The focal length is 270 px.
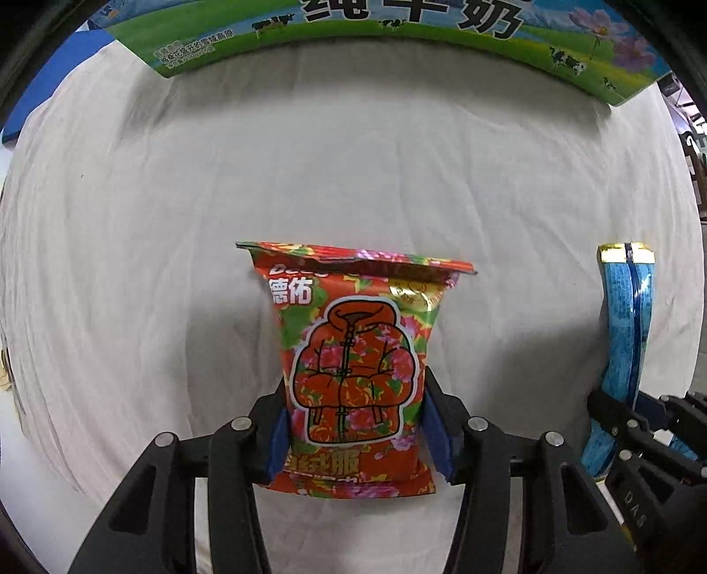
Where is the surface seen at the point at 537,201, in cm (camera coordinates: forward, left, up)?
(14.2, -12.0, 6.6)

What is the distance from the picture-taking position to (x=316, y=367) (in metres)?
0.10

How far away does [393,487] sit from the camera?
101 millimetres

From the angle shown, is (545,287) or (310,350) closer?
(310,350)

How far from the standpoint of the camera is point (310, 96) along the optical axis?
14.4 centimetres

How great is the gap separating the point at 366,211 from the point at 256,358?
10.2 centimetres

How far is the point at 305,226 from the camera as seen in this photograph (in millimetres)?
146

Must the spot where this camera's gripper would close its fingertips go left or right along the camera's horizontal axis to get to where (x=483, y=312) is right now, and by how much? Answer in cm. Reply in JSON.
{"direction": "right", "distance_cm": 7.1}

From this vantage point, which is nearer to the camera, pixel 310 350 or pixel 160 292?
pixel 310 350

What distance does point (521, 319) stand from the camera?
13.9 centimetres

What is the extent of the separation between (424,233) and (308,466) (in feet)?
0.43

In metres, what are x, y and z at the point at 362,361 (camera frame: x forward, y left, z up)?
(0.098, -0.002, -0.022)

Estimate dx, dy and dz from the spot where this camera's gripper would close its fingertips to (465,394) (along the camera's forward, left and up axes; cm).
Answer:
(1.1, -6.3, -1.9)

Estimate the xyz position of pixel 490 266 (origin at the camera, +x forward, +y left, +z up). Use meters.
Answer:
(0.140, -0.075, 0.020)

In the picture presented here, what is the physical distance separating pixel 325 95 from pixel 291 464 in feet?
0.70

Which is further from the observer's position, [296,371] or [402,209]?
[402,209]

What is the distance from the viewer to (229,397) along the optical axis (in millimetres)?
143

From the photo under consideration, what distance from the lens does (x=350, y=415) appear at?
97mm

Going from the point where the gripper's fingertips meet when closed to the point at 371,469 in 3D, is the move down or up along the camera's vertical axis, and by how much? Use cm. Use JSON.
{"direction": "down", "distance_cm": 3.6}

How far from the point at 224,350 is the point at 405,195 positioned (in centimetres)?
13.6

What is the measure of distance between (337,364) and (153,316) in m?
0.13

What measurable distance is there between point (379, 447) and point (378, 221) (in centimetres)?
11.4

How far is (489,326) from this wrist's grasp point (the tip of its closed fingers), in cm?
7.8

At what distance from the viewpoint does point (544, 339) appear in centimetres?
14.0

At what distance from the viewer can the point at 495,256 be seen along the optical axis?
0.459 ft
